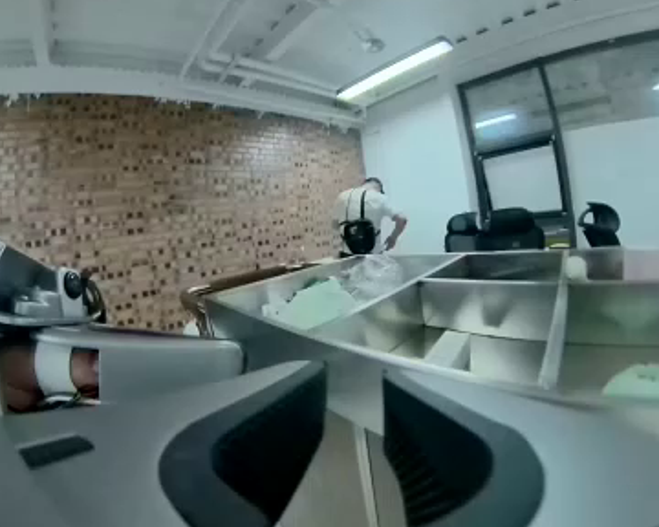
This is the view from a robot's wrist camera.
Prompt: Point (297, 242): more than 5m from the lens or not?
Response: No.

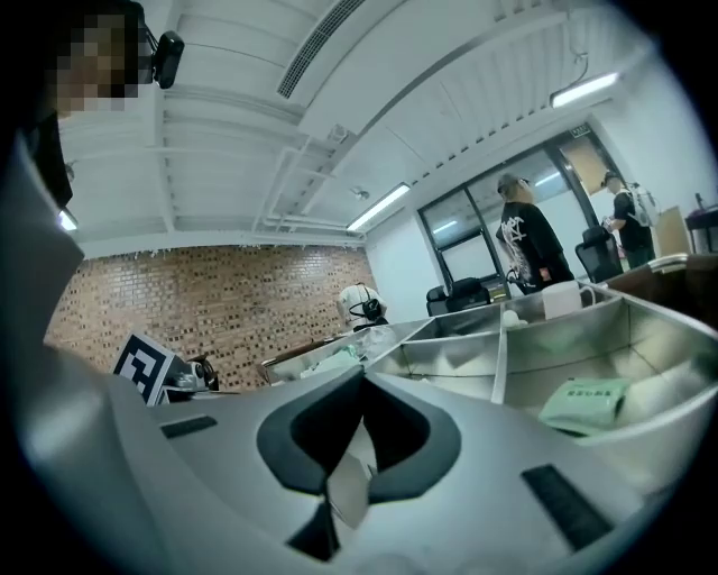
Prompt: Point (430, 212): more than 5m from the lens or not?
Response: No.

